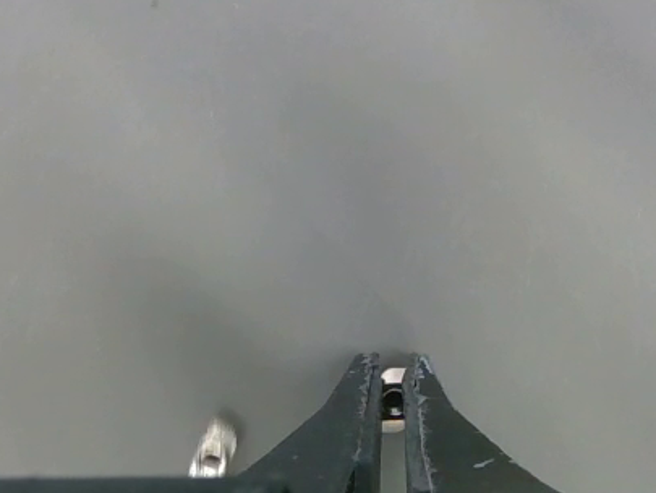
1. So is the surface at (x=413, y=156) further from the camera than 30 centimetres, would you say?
No
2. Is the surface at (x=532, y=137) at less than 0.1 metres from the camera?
No
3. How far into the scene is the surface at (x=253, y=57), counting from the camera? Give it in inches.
Approximately 6.2 inches
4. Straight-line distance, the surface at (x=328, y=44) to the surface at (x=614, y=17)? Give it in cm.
Approximately 7.2 centimetres
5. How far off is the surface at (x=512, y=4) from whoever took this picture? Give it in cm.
Approximately 15.7 centimetres
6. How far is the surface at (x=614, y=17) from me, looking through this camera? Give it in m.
Approximately 0.155 metres
